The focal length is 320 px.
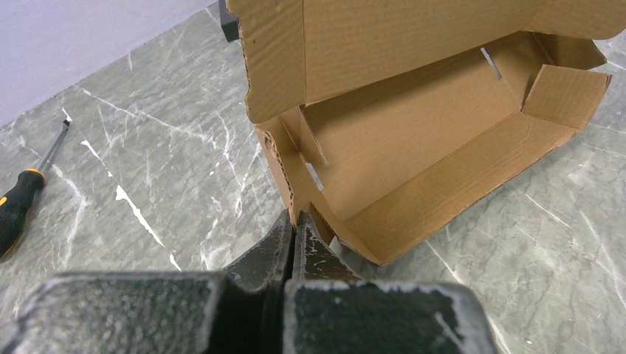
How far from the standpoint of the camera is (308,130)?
17.8 centimetres

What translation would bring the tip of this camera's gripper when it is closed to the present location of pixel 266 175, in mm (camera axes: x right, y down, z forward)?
(-33, -20, 124)

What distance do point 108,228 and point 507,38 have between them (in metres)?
0.351

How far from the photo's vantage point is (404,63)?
0.529ft

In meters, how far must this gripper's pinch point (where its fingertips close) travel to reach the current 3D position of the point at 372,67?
0.079

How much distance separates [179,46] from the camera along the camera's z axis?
1.552ft

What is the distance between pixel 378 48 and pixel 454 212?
111 mm

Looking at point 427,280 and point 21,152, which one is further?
point 21,152

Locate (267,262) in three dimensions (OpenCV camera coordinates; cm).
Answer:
(-1.2, 2.2, 8.5)

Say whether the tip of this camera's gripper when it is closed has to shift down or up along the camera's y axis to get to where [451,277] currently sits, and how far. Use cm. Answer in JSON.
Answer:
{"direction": "down", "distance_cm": 4.2}

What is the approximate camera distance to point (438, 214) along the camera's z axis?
0.196 meters

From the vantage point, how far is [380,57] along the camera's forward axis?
14.9cm

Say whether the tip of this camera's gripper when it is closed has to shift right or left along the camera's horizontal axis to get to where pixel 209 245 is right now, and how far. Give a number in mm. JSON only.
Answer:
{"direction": "left", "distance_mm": 72}

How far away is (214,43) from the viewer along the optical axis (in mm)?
453

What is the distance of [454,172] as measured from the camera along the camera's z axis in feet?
0.694

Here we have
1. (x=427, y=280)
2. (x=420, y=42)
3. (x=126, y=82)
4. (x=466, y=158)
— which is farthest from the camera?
(x=126, y=82)

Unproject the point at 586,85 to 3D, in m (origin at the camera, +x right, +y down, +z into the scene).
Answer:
(0.181, -0.062, 0.208)

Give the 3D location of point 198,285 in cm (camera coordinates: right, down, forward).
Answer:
(-1.2, 1.1, 3.4)

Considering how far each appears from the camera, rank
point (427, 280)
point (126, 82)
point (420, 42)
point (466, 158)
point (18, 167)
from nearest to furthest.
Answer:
1. point (420, 42)
2. point (427, 280)
3. point (466, 158)
4. point (18, 167)
5. point (126, 82)

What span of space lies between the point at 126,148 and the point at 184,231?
0.495ft

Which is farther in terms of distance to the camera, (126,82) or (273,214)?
(126,82)

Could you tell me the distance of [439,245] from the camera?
0.670 ft

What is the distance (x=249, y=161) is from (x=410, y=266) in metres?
0.164

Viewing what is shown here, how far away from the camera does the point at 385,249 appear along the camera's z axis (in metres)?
0.191

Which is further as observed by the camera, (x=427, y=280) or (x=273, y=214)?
(x=273, y=214)

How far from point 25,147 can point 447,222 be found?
0.481m

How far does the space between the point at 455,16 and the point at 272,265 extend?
15.4 centimetres
